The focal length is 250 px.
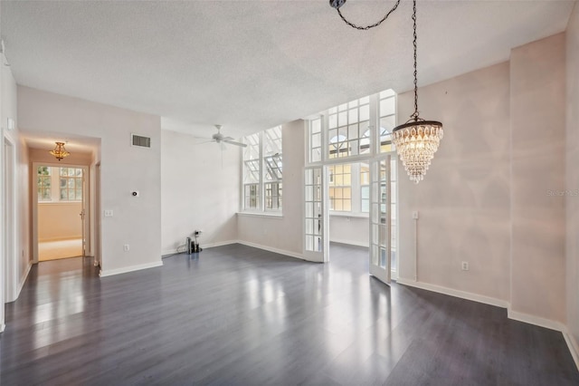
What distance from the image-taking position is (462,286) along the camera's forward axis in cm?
348

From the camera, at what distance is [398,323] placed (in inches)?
110

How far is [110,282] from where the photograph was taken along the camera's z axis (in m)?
4.18

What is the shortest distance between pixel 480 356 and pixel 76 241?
400 inches

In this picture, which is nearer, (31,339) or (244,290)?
(31,339)

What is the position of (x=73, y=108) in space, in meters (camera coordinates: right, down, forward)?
(-3.70, -1.45, 4.23)

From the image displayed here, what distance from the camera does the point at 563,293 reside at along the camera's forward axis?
2.66m

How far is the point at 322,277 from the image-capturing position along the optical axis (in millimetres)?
4445

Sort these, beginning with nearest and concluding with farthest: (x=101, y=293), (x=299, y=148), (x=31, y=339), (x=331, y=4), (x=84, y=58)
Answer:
(x=331, y=4) → (x=31, y=339) → (x=84, y=58) → (x=101, y=293) → (x=299, y=148)

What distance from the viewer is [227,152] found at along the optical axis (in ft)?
24.9

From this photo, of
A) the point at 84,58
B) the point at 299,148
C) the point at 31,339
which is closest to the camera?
the point at 31,339

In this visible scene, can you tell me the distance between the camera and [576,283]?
2.23 meters

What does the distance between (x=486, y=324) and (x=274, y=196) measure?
5231 millimetres

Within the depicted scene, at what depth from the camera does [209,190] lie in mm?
7203

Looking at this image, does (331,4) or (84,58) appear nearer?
(331,4)

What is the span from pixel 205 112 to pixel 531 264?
18.1ft

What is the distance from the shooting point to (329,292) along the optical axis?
3766 mm

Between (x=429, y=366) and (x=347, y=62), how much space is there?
3.30 m

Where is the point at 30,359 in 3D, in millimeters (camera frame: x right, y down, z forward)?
(-2322, 1487, 2211)

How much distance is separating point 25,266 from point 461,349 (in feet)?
22.8

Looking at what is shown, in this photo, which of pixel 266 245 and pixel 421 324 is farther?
pixel 266 245

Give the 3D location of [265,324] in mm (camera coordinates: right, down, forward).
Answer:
(-272, 1492, 2797)

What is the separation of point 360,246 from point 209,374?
5.65 m
